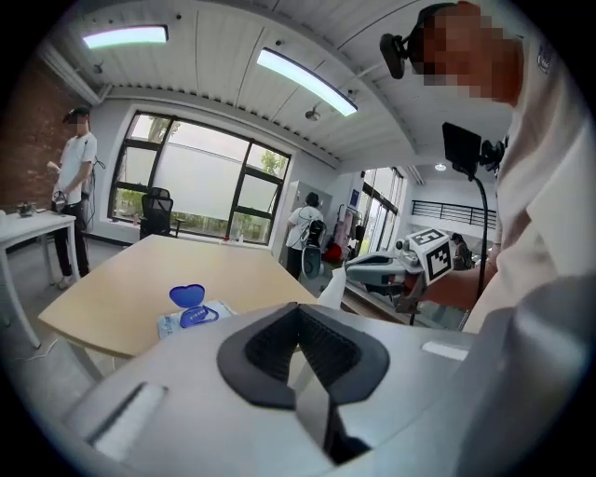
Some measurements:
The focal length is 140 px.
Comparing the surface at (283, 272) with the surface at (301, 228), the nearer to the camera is the surface at (283, 272).
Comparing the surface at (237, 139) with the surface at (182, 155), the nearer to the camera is the surface at (182, 155).
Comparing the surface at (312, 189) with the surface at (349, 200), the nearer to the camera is the surface at (312, 189).
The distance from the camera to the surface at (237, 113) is two hundred fourteen centimetres.
